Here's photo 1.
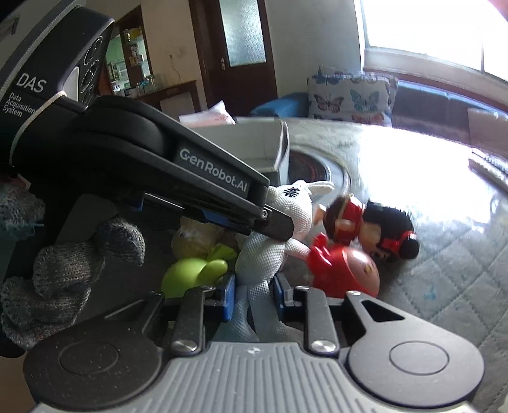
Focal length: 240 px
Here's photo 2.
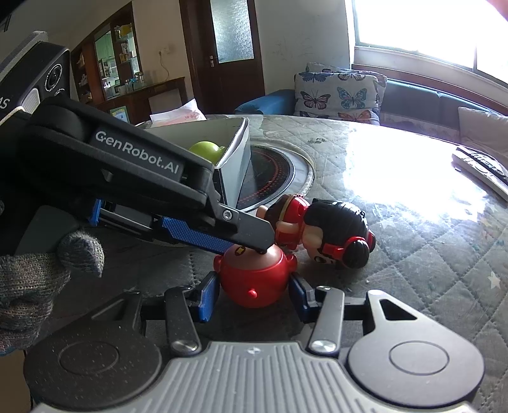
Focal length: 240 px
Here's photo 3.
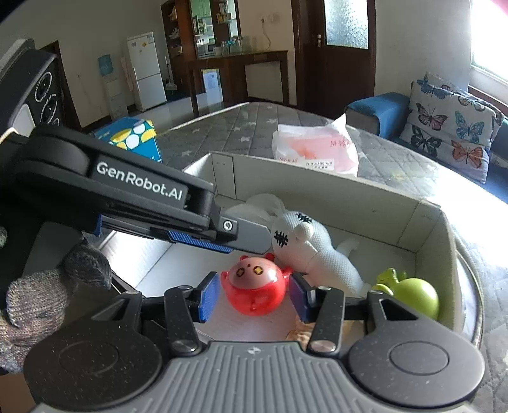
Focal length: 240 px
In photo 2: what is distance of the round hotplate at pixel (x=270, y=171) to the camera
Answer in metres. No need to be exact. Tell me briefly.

Estimated at 0.3 metres.

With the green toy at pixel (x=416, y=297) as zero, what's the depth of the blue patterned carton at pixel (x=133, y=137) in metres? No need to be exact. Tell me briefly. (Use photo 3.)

About 0.2 metres further away.

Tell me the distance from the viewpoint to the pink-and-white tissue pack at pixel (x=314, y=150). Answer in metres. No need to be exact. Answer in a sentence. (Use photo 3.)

Its depth is about 0.3 metres.

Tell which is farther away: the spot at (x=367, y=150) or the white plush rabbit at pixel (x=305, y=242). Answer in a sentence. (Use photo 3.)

The spot at (x=367, y=150) sits farther back.

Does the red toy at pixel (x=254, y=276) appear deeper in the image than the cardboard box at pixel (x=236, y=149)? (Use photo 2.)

No

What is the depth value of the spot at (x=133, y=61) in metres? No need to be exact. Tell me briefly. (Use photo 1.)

Roughly 2.5 metres from the viewpoint.

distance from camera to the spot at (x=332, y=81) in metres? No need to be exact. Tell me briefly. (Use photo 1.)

Maybe 1.4 metres.

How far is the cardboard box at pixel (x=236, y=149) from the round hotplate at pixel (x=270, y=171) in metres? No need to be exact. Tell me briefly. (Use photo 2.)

Roughly 0.1 metres in a straight line.

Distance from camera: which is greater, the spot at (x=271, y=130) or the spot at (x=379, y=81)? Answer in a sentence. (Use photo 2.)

The more distant is the spot at (x=379, y=81).

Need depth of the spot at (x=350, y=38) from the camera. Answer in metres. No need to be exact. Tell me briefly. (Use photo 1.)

About 1.4 metres from the camera.

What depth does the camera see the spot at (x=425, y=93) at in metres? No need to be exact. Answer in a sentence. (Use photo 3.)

That's 1.0 metres.

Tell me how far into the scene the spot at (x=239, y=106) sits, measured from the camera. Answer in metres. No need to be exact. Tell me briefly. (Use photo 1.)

Close to 2.4 metres.

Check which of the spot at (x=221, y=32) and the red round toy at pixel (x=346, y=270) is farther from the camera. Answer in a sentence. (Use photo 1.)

That's the spot at (x=221, y=32).

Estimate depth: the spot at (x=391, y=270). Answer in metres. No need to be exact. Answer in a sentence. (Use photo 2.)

I'd say 0.2 metres.

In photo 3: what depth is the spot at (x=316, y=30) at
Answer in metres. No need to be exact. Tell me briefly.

1.7 metres.

